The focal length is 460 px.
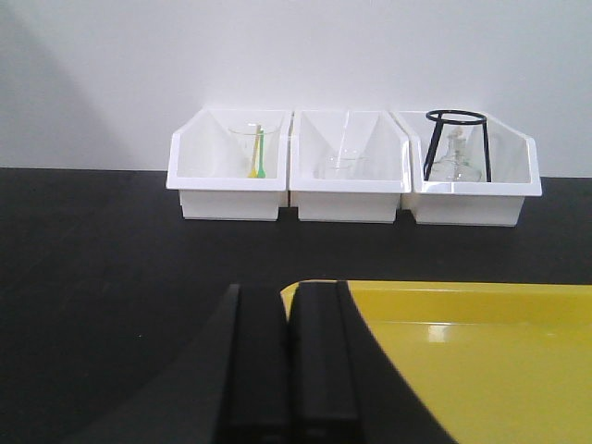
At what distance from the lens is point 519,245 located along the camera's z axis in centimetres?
55.2

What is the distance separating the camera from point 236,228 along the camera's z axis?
23.31 inches

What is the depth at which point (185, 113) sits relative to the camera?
0.772 meters

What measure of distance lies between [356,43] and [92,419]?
2.049 feet

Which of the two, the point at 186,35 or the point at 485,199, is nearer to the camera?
the point at 485,199

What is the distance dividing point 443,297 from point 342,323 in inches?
13.35

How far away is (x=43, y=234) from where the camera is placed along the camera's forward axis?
574 millimetres

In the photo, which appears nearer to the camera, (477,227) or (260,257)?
(260,257)

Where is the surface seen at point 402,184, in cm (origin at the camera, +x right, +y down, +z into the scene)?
(14.7, -2.3, 56.6)

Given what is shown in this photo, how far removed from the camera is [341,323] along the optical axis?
94 millimetres

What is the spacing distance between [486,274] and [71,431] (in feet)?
1.351

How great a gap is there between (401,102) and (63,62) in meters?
0.560

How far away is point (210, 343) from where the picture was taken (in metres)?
0.086

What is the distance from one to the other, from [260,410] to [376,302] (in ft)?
1.141

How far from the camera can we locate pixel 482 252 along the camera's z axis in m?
0.537

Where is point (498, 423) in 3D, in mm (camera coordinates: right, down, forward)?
(144, 149, 309)

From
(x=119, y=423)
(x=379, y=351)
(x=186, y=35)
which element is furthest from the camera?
(x=186, y=35)

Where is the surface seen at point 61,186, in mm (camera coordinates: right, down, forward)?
(-358, -27, 732)

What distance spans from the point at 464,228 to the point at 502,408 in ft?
1.013

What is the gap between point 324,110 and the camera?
2.501ft

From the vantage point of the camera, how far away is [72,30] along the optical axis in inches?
28.66

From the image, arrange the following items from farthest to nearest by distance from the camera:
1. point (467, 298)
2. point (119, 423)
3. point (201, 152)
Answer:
point (201, 152) → point (467, 298) → point (119, 423)

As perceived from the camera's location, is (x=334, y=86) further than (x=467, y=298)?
Yes
